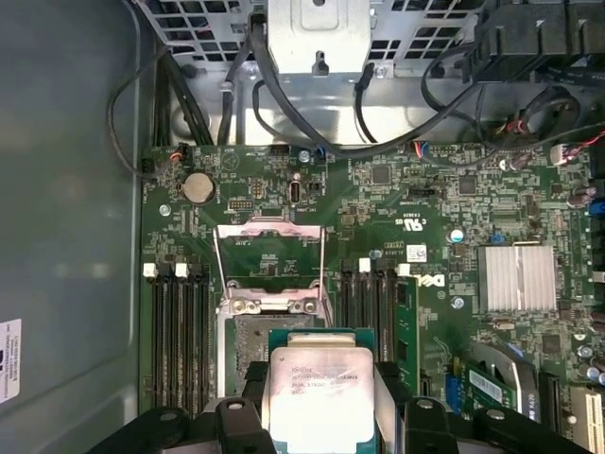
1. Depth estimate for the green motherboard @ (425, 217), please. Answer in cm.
Depth: 25.1 cm.
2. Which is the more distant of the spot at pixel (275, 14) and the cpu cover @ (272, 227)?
That's the cpu cover @ (272, 227).
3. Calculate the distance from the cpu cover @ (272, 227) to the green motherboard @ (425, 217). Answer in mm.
Best guess: 103 mm.
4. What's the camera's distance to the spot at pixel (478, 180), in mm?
The spot at pixel (478, 180) sits about 252 mm away.
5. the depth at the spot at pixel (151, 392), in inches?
9.6 in from the camera.
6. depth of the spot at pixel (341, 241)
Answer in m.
About 0.250 m.
